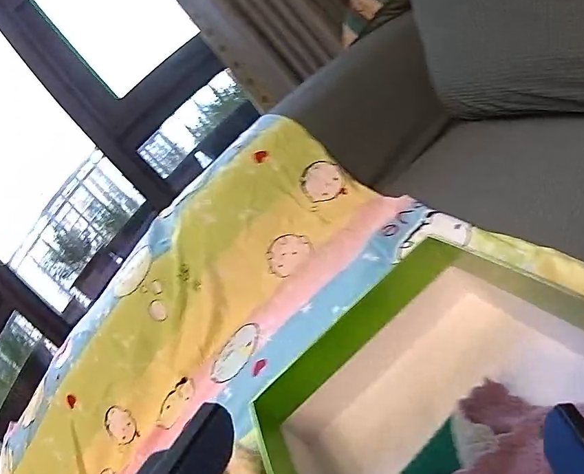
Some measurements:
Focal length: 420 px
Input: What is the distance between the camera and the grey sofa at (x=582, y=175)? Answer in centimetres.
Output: 36.4
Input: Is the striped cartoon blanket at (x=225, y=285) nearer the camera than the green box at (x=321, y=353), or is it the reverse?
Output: green box
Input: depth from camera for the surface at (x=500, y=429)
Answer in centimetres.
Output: 19.0
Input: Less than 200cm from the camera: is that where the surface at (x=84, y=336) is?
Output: yes
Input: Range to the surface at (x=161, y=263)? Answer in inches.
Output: 28.6
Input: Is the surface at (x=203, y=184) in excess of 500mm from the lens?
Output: yes
